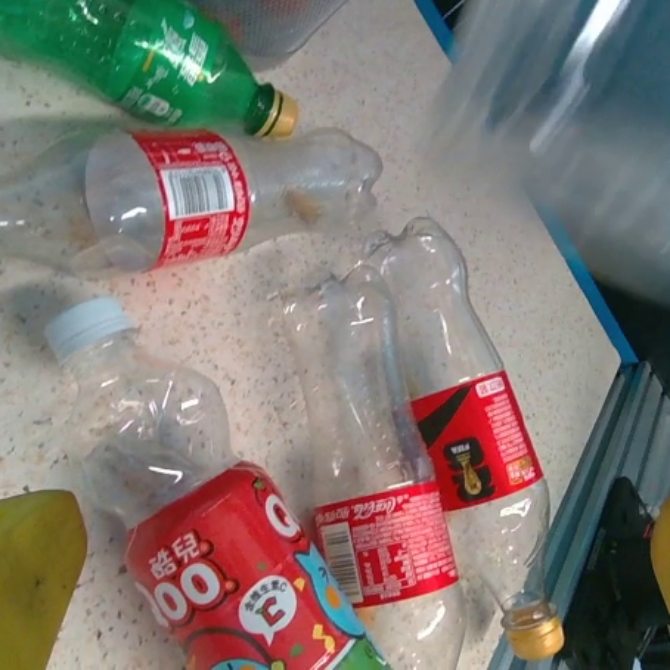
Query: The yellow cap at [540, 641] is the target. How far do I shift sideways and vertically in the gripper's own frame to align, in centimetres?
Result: It's 9.6 centimetres right and 22.6 centimetres down.
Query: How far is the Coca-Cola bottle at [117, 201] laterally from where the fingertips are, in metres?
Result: Around 0.099 metres left.
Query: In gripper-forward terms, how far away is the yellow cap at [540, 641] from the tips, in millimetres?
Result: The yellow cap at [540, 641] is 130 millimetres ahead.
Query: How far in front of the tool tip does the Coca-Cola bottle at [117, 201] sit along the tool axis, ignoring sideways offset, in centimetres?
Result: The Coca-Cola bottle at [117, 201] is 15.1 centimetres ahead.
